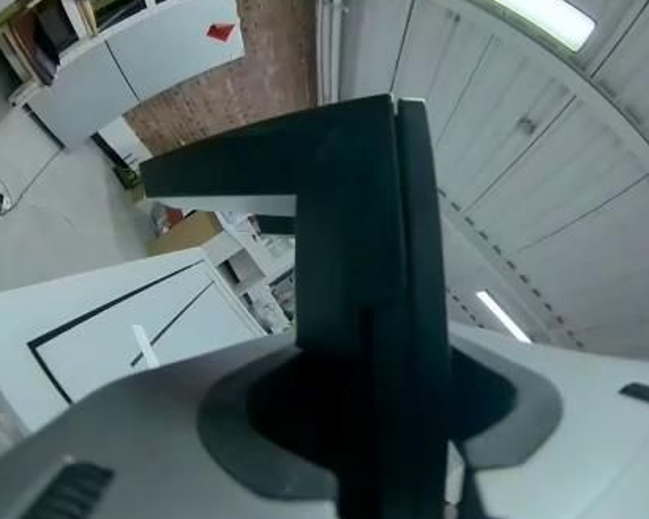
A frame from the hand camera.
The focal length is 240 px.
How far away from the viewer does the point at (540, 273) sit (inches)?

75.9 in.

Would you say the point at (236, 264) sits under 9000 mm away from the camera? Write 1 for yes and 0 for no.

1

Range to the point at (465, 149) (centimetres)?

186.2 cm.

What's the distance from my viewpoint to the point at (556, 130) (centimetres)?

100.8 cm.

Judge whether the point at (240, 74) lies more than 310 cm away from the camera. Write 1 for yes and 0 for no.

0

